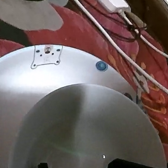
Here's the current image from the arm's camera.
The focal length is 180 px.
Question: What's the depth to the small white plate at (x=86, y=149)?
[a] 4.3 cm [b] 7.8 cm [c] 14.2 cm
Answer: [c] 14.2 cm

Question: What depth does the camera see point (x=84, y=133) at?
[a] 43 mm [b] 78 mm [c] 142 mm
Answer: [c] 142 mm

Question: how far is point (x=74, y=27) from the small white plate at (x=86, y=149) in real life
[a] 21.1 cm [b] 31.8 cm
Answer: [a] 21.1 cm

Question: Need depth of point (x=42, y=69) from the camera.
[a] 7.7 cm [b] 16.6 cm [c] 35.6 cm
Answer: [b] 16.6 cm

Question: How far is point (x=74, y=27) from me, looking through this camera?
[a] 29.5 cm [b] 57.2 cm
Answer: [a] 29.5 cm

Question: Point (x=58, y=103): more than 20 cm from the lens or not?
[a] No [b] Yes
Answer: [a] No

